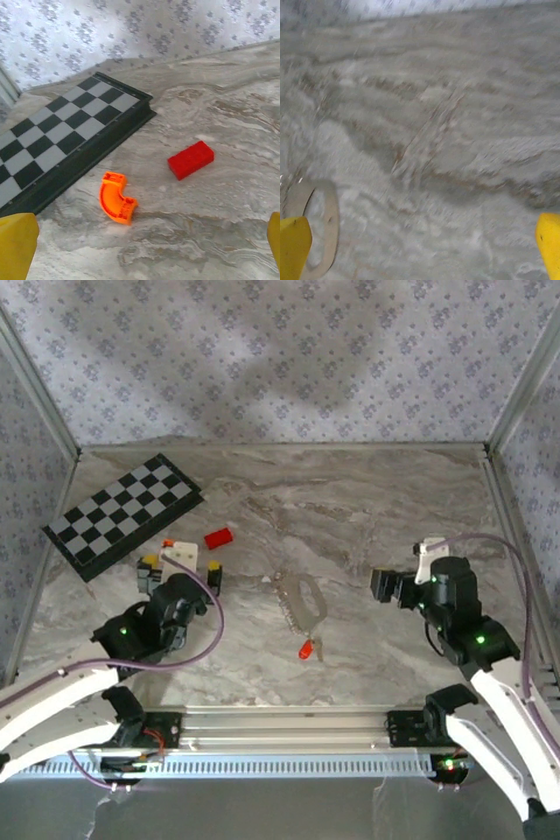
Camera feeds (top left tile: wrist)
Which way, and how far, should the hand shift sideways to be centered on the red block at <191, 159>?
right: 6 centimetres
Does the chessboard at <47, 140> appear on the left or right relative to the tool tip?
left
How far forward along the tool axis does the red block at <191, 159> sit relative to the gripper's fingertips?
22 centimetres
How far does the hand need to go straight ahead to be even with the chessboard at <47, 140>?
28 centimetres
